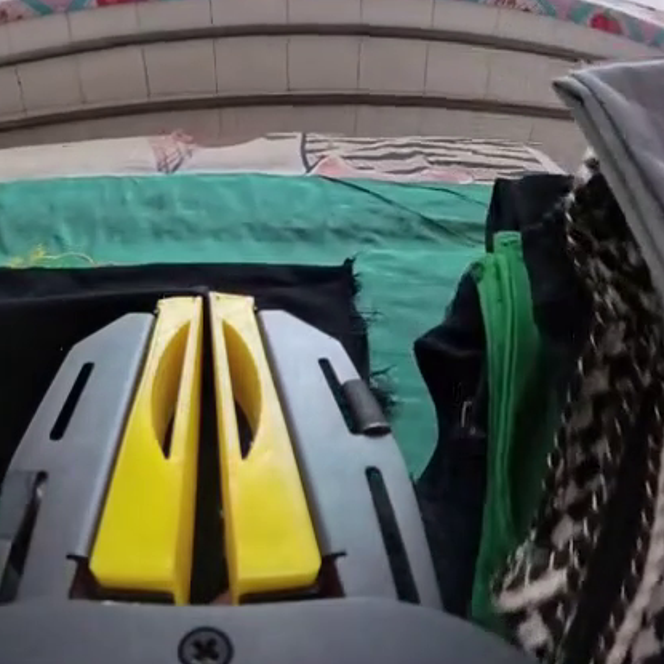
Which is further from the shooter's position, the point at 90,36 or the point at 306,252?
the point at 90,36

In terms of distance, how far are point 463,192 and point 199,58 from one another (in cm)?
234.3

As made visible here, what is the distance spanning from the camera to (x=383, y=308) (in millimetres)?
1353

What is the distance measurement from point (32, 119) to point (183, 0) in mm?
1565

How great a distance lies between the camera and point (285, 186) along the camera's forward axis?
1.749 meters

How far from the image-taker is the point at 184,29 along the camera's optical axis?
2718 mm

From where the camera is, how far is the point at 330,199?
1720mm

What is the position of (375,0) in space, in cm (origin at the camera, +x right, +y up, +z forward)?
(44.9, 239.7, 283.3)

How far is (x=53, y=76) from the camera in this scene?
269.3 centimetres

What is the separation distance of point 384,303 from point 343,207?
1.686ft

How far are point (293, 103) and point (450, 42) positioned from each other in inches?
53.79

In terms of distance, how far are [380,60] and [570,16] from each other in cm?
180.9

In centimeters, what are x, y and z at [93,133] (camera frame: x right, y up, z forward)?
(-186.4, 163.3, 307.0)

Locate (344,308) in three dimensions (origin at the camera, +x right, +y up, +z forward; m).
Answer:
(0.038, 0.069, 1.303)

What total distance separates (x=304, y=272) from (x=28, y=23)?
3.132 metres

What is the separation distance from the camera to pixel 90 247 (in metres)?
1.444

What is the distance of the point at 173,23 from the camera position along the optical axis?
2.664 metres

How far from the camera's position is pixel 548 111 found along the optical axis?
3688mm

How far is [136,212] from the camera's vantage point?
158.0 cm

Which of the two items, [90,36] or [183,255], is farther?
[90,36]
